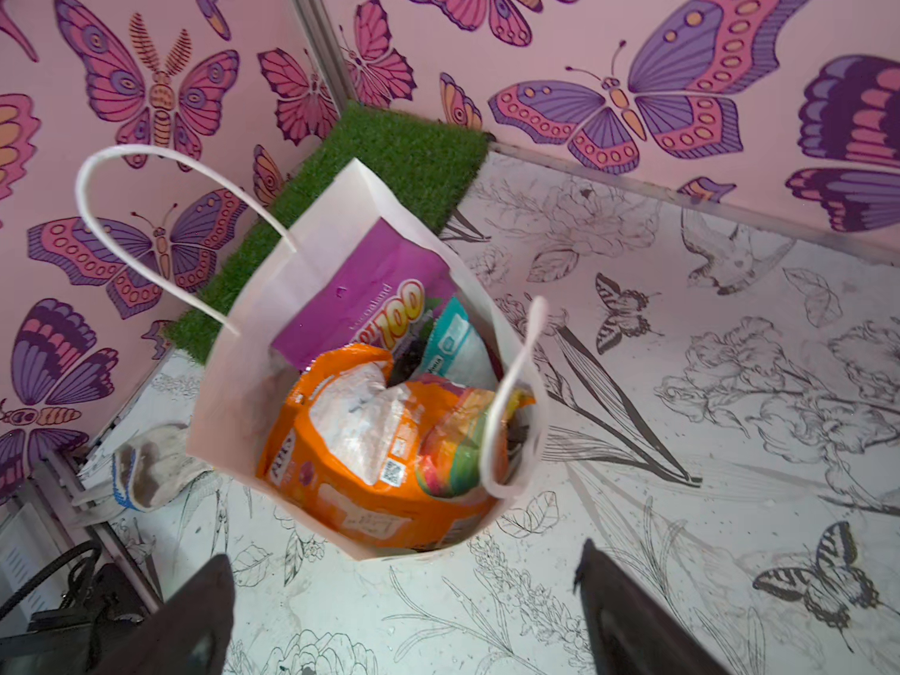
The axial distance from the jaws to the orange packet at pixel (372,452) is 0.104 m.
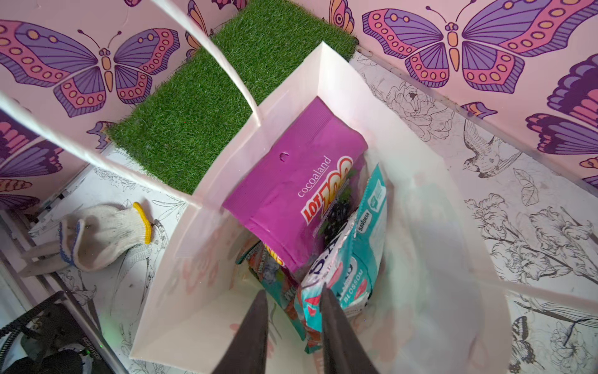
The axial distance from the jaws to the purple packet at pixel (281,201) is 0.075 m.
